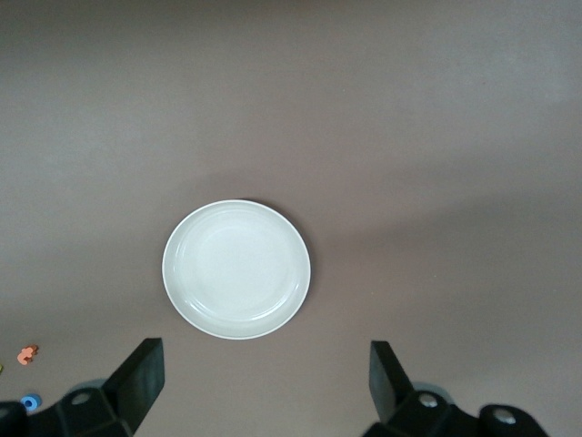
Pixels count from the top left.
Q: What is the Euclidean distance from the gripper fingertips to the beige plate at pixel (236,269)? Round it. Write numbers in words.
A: thirteen inches
